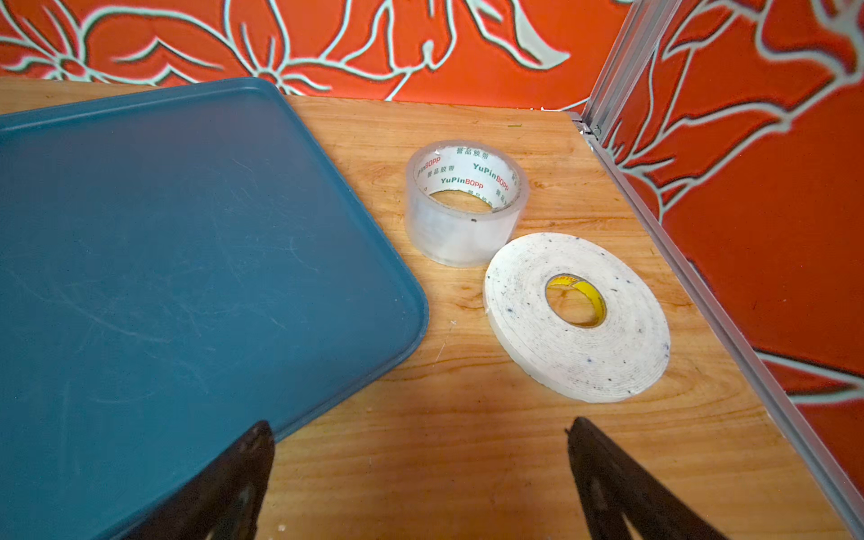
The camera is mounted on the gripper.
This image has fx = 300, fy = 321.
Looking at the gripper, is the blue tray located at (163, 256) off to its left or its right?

left

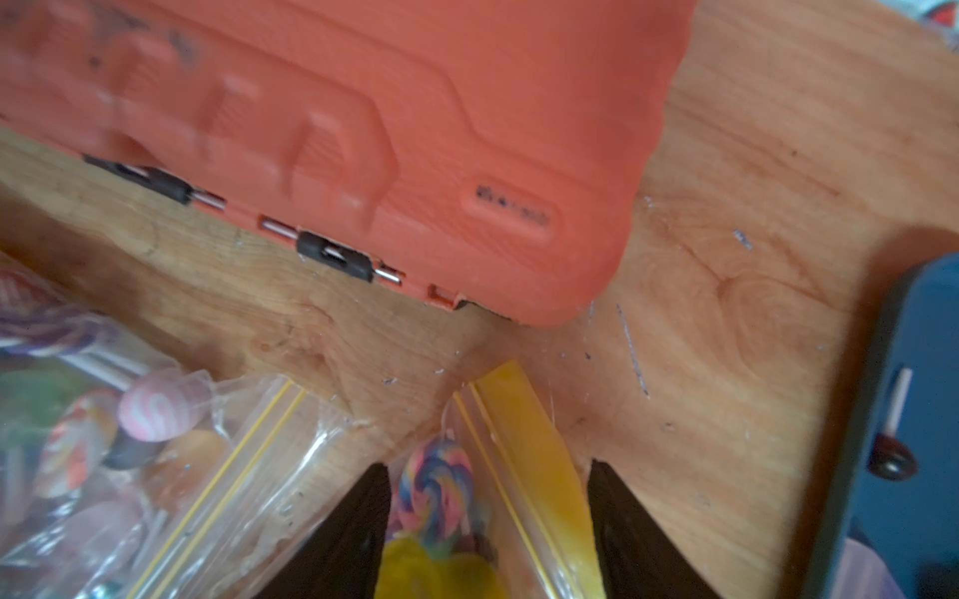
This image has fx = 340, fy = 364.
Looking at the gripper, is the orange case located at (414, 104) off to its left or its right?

left

